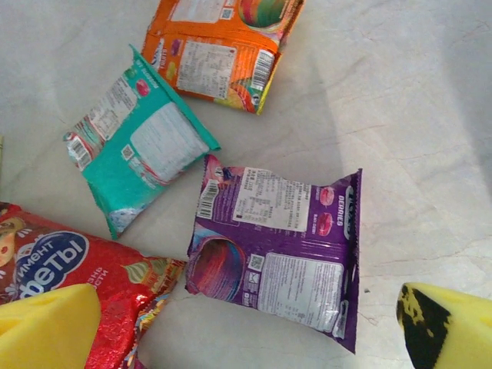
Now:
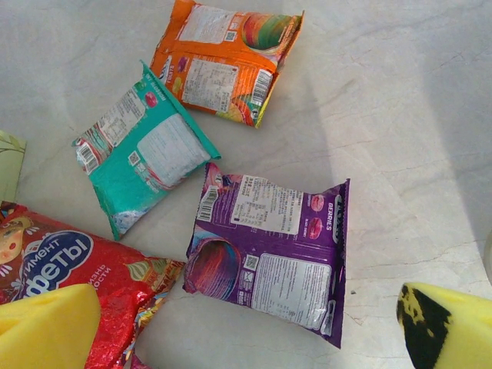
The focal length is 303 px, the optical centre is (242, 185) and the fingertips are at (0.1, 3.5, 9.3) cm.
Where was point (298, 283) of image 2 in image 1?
[308, 283]
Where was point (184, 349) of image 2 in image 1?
[189, 351]
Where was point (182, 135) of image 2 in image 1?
[178, 126]
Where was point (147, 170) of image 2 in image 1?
[142, 164]
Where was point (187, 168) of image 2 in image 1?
[185, 161]
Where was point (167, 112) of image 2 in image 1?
[161, 101]
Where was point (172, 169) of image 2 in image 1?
[169, 163]
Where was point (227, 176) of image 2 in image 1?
[228, 169]
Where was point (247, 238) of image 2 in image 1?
[251, 237]
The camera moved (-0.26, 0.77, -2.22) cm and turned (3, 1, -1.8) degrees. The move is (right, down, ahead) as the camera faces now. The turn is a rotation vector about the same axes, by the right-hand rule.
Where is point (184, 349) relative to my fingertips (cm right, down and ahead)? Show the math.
Same point in image 1: (189, 351)
Lens distortion: small
Without the rotation = (189, 351) rotated by (-3, -1, 1.8) degrees = (176, 371)
Shift in y = 371 - 349 = 22 px
Pixels from centre = 371 - 185 = 186 px
Depth = (focal length × move down - pixels from centre × move ahead) / shift = (303 × 0.77 - 186 × (-2.22)) / 22 = (233.31 - (-412.92)) / 22 = 646.23 / 22 = 29.4 cm
Right of the camera ≈ -5.6 cm
Down from the camera ≈ 16.1 cm
Offset = (right, down, depth) - fingertips = (-5.6, 16.1, 29.4) - (0.1, 3.5, 9.3) = (-5.7, 12.6, 20.1) cm
Between the fingers? no
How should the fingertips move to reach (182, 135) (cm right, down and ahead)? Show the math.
Same point in image 1: (178, 126)
Lens distortion: small
Without the rotation = (178, 126) rotated by (-3, -1, 1.8) degrees = (175, 140)
Shift in x = 175 - 182 = -7 px, too small to triangulate
Depth by eye ≈ 30.2 cm
Right of the camera = (x - centre x) × depth / focal length = (182 - 242) × 30.2 / 303 = -6.0 cm
Down from the camera = (y - centre y) × depth / focal length = (135 - 185) × 30.2 / 303 = -5.0 cm
Offset = (right, down, depth) - fingertips = (-6.0, -5.0, 30.2) - (0.1, 3.5, 9.3) = (-6.1, -8.5, 20.9) cm
Between the fingers? no
